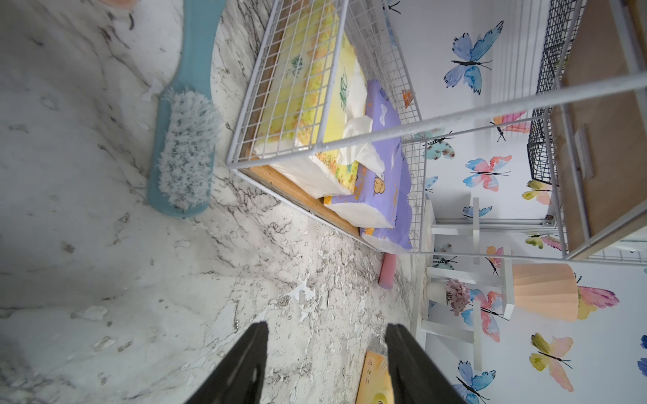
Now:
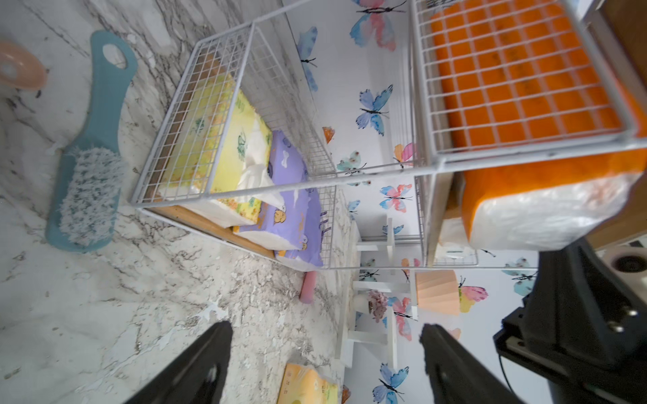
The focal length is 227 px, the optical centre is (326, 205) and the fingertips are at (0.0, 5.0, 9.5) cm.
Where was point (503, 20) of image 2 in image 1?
out of view
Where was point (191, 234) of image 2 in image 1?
[281, 204]
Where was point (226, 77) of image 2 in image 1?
[325, 2]
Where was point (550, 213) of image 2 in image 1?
out of view
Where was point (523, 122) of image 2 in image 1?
out of view
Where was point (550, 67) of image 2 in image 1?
out of view
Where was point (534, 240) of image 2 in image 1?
out of view
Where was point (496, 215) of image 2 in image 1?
out of view
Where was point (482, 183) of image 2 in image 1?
out of view
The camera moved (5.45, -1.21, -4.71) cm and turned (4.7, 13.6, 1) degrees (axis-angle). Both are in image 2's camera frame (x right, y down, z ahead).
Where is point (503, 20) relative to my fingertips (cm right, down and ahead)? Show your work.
Match in image 1: out of view, so can't triangulate
Depth ≈ 14.2 cm
Right of the camera ≈ 11.1 cm
Down from the camera ≈ -10.9 cm
From the fingertips = (right, down, depth) - fingertips = (11.1, -10.9, 14.2) - (0.0, 5.0, 9.5) = (11.1, -15.9, 4.7) cm
Between the fingers? no
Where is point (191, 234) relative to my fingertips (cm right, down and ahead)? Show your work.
Match in image 1: (281, 204)
Lens distortion: small
Without the rotation = (281, 204) rotated by (-4.7, -13.6, -1) degrees = (221, 225)
Disparity in x = 221 - 191 = 30 px
Pixels from centre = 221 - 326 = -105 px
Depth = (focal length × move right - pixels from centre × move ahead) / disparity = (227 × 5.45 - (-105) × (-4.71)) / 30 = (1237.15 - 494.55) / 30 = 742.6 / 30 = 24.8 cm
Right of the camera ≈ -14.8 cm
Down from the camera ≈ 3.0 cm
From the fingertips = (right, down, depth) - fingertips = (-14.8, 3.0, 24.8) - (0.0, 5.0, 9.5) = (-14.8, -2.0, 15.3) cm
Between the fingers? no
